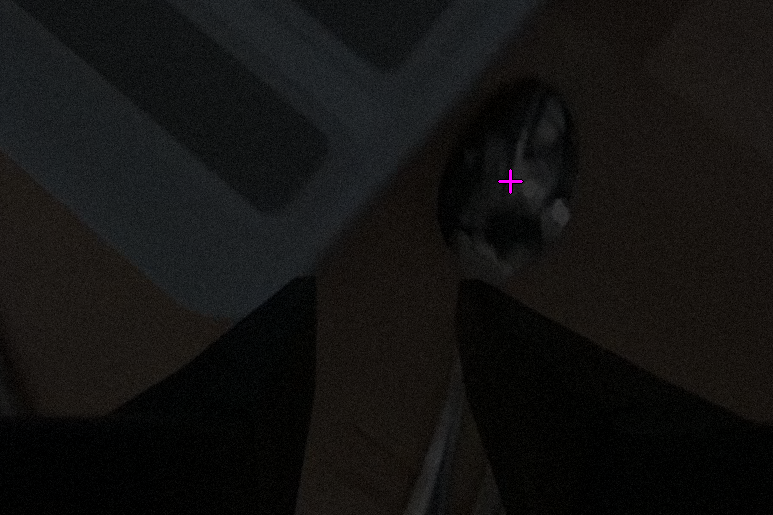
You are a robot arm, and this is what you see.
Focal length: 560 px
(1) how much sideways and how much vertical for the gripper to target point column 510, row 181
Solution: 40 mm to the right, then 5 mm up
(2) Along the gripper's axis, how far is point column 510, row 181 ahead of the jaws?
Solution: about 61 mm
